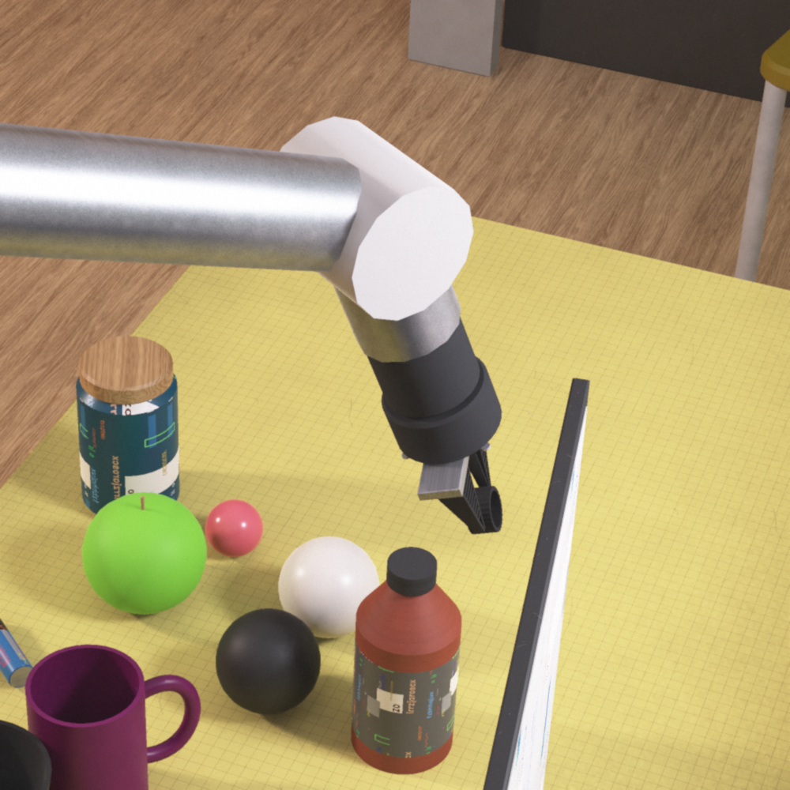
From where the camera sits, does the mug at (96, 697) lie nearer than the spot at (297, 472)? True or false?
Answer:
True.
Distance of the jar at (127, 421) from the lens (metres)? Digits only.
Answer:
1.50
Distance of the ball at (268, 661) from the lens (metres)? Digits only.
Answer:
1.37
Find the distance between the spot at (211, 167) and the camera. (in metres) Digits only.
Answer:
0.95
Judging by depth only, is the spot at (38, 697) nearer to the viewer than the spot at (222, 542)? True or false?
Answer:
True.
